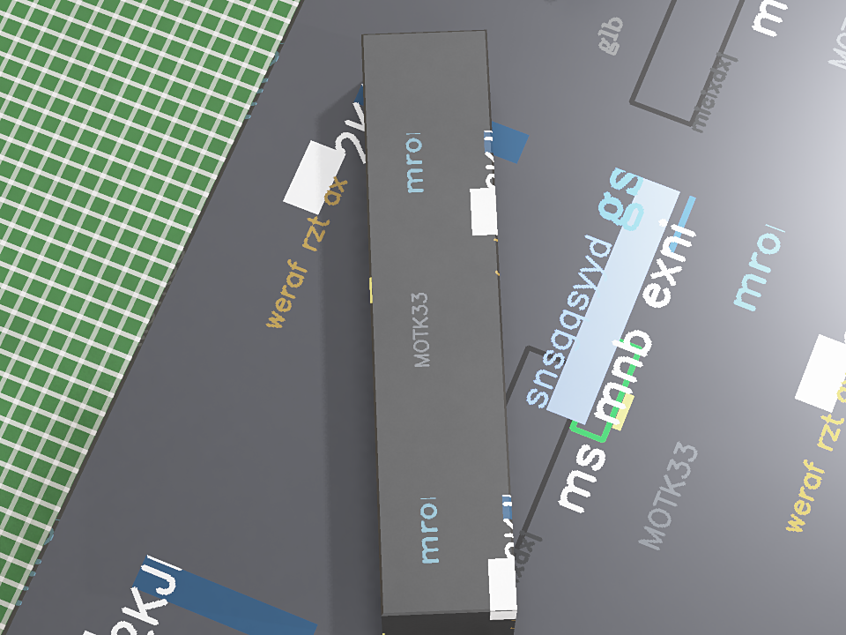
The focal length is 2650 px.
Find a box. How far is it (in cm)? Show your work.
Pixel: (437, 337)
Endpoints: (372, 336), (501, 332)
Size in pixels = sqrt((501 - 372)^2 + (336 - 332)^2) = 129 px
True size ≈ 4.5 cm
Depth = focal length * true size / size in pixels = 2650 * 4.5 / 129 = 92.4 cm
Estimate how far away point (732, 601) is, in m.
0.938
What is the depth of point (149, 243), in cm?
180.7
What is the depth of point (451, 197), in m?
0.945
